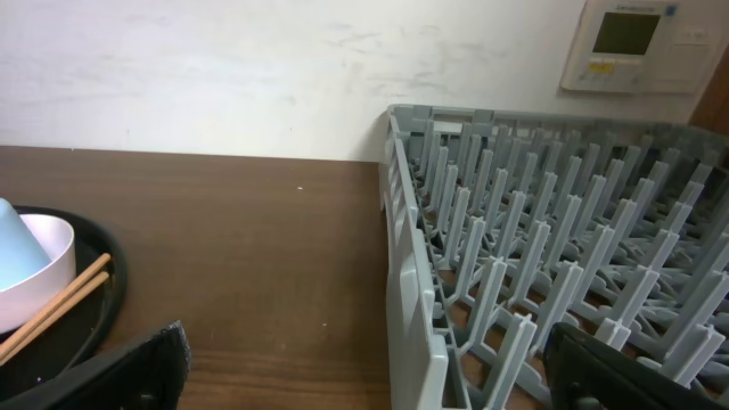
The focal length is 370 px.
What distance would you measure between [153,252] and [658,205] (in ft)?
2.091

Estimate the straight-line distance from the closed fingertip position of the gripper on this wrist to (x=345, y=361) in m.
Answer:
0.212

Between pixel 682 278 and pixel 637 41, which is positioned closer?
pixel 682 278

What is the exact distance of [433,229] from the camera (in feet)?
1.430

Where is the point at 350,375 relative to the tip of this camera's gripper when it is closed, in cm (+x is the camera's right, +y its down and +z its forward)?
(-0.8, 9.4, 18.1)

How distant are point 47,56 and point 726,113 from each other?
3.290 ft

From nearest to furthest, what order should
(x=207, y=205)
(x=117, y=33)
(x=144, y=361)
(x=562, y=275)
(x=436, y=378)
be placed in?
(x=144, y=361)
(x=436, y=378)
(x=562, y=275)
(x=207, y=205)
(x=117, y=33)

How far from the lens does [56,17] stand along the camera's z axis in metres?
0.508

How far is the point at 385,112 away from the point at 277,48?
0.613 feet

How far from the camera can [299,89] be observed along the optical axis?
565 mm

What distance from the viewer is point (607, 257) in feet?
1.282

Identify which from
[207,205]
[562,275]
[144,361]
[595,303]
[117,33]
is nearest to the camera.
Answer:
[144,361]

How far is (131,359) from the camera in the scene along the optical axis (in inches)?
2.85

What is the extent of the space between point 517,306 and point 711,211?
369 mm

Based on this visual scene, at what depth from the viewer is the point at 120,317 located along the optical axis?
0.311 metres

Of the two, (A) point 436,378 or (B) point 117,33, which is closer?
(A) point 436,378

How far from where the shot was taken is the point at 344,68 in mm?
552

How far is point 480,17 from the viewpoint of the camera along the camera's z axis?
0.522m

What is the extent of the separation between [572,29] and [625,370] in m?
0.603

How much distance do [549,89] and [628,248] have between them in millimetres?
282

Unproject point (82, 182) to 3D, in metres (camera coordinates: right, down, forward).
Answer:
(-0.383, -0.029, 0.503)

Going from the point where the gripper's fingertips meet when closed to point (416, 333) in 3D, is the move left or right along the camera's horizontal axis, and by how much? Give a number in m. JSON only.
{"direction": "right", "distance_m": 0.031}

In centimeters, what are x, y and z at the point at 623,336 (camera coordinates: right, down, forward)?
(15.1, 7.7, 21.1)

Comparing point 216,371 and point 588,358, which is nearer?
point 588,358

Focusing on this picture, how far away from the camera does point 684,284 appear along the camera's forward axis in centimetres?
37.3

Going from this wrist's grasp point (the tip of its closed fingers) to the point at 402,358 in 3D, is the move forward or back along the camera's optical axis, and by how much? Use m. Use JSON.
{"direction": "forward", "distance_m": 0.142}

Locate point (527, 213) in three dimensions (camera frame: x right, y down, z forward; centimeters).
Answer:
(22.8, 1.4, 50.3)
